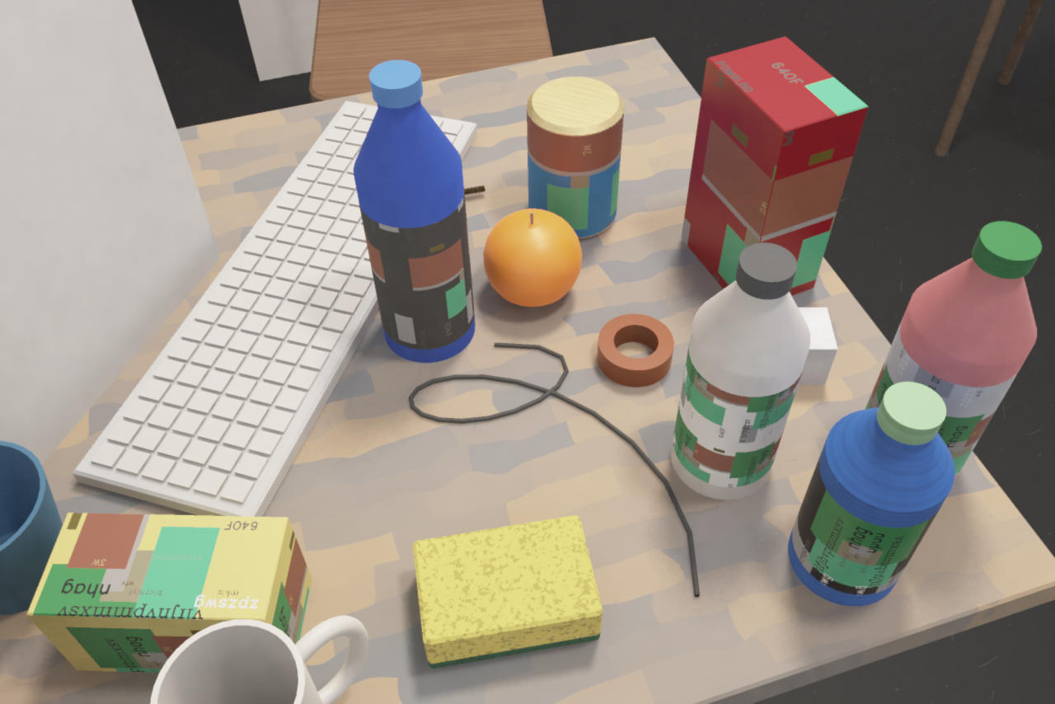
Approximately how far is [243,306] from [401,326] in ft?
0.43

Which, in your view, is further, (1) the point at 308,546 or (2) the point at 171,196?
(2) the point at 171,196

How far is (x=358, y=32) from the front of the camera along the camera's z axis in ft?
5.89

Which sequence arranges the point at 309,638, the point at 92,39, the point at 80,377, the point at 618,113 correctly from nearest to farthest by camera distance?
the point at 309,638
the point at 92,39
the point at 80,377
the point at 618,113

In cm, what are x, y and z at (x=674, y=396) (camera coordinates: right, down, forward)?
(10.4, 3.2, 67.2)

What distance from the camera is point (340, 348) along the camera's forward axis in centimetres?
68.8

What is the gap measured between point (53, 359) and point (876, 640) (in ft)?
1.78

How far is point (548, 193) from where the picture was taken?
0.75m

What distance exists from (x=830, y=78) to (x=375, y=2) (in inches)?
55.93

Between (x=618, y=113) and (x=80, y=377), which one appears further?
(x=618, y=113)

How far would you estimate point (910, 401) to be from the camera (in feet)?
1.56

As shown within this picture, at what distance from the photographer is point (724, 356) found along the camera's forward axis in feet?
1.72

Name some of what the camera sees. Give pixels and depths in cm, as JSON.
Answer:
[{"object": "box", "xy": [164, 584], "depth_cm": 50.2}, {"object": "can", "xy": [575, 152], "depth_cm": 71.0}]

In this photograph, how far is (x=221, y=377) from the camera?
0.67 metres

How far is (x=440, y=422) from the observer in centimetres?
66.0

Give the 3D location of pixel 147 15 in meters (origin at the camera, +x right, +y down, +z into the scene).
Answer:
(-1.094, -0.968, 2.738)

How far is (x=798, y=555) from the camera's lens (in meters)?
0.57

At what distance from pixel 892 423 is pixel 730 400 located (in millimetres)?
96
